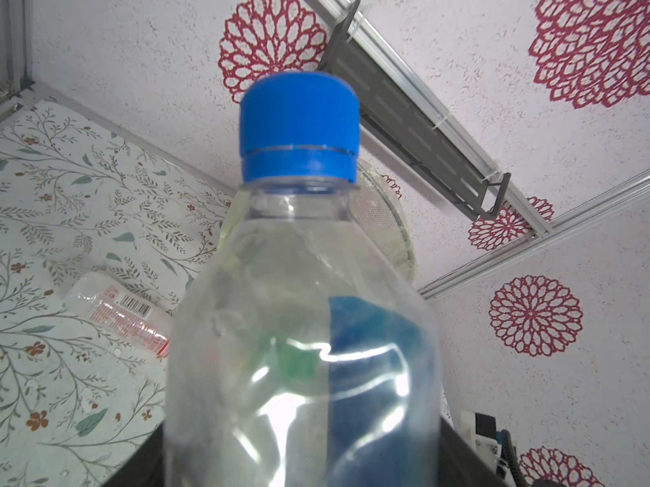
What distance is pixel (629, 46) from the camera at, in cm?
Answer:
The depth is 48.3 cm.
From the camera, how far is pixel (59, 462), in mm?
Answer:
Approximately 279 mm.
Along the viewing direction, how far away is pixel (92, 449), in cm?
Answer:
30.0 cm from the camera.
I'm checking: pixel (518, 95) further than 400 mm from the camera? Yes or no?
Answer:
Yes
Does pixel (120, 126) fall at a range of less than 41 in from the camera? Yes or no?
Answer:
Yes
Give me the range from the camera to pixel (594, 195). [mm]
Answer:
It's 716 mm away.
